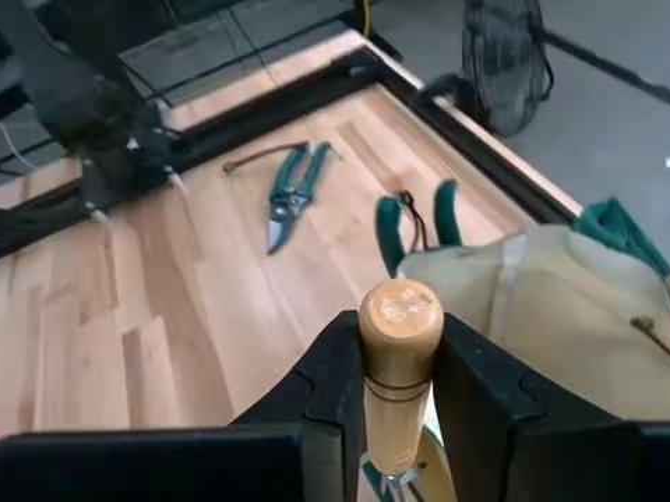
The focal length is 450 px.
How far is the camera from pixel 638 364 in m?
0.237

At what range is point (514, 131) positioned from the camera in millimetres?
1648

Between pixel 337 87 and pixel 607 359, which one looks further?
pixel 337 87

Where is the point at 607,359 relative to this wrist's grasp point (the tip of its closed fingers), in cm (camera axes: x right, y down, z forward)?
(14.2, 4.4, 14.5)

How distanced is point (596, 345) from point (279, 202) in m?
0.357

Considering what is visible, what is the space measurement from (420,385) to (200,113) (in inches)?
27.81

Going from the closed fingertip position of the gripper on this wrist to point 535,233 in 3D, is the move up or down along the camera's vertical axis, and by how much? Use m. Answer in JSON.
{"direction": "up", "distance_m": 0.028}

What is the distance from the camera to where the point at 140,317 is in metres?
0.475

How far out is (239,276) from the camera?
475 millimetres

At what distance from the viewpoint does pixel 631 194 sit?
1.434 m

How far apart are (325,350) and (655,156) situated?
1.855 meters

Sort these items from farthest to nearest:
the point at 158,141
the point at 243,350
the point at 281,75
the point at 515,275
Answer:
the point at 281,75 > the point at 158,141 > the point at 243,350 > the point at 515,275

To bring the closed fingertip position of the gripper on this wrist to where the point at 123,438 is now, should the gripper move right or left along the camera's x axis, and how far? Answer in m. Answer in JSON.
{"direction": "left", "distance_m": 0.033}

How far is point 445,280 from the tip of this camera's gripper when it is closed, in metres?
0.150

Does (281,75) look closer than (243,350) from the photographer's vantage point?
No

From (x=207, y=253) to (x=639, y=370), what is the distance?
1.370 feet

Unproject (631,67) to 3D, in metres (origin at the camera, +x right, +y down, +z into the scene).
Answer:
(1.273, -0.789, 1.858)

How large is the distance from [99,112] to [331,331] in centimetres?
54.8

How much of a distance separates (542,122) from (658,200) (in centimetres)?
55.8

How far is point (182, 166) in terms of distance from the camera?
0.618 metres

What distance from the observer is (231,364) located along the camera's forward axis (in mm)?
409

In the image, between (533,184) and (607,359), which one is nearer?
(607,359)

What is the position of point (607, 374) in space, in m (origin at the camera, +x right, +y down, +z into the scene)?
(0.162, 0.073, 0.258)

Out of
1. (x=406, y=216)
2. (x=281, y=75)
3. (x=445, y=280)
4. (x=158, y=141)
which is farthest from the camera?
(x=281, y=75)

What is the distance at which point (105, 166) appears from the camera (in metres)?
0.588

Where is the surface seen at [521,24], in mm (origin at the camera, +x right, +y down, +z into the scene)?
(665, -809, 1568)

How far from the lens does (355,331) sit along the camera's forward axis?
0.093 m
